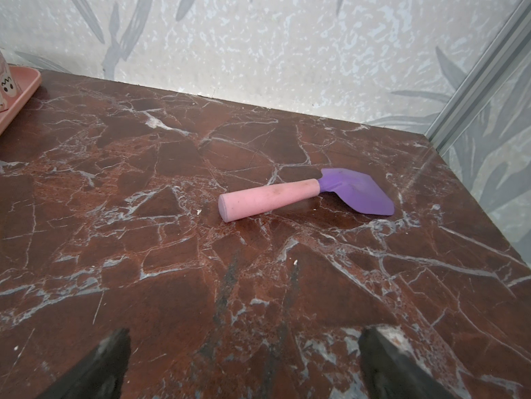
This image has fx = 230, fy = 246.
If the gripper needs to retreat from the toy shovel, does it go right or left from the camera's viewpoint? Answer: left
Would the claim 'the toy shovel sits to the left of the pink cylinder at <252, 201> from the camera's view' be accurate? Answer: no
